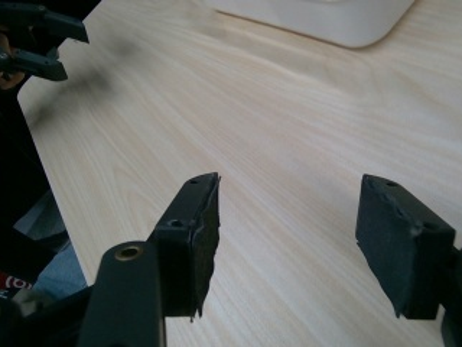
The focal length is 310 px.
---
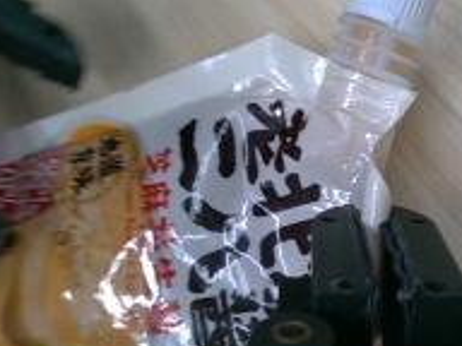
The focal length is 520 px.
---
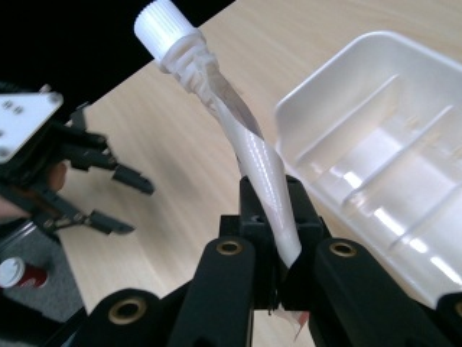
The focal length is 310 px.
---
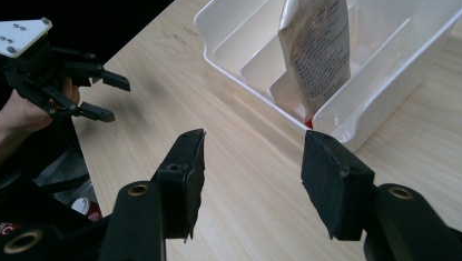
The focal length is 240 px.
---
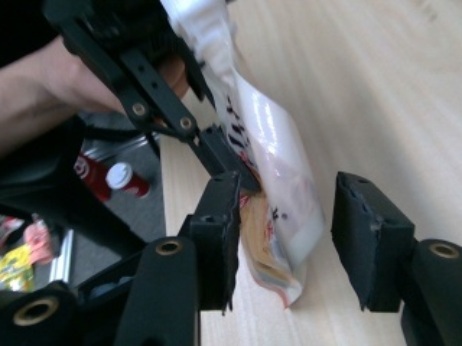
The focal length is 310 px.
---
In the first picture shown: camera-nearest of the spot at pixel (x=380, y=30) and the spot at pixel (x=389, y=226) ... The spot at pixel (x=389, y=226)
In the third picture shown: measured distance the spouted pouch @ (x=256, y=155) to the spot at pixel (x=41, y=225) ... 24.2 centimeters
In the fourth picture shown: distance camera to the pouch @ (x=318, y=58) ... 19.2 centimeters
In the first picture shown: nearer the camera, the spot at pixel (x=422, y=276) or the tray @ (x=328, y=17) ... The spot at pixel (x=422, y=276)
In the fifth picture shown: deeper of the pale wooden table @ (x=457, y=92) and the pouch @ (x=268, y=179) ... The pale wooden table
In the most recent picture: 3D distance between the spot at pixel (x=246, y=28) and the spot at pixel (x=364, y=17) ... 12.2 centimeters
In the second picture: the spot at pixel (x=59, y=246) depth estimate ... 14.2 centimeters
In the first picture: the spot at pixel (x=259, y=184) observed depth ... 20.8 centimeters
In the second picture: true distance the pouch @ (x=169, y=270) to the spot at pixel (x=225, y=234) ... 1.6 centimeters
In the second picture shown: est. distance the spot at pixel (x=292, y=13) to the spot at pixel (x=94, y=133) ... 6.8 centimeters
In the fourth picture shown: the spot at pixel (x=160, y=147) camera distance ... 34.6 centimeters
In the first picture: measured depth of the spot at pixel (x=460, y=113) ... 15.9 centimeters
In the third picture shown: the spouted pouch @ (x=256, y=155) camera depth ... 8.7 centimeters
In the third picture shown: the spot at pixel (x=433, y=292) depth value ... 25.2 centimeters
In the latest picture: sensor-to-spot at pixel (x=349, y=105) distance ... 23.9 centimeters
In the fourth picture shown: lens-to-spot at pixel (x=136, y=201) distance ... 6.3 centimeters
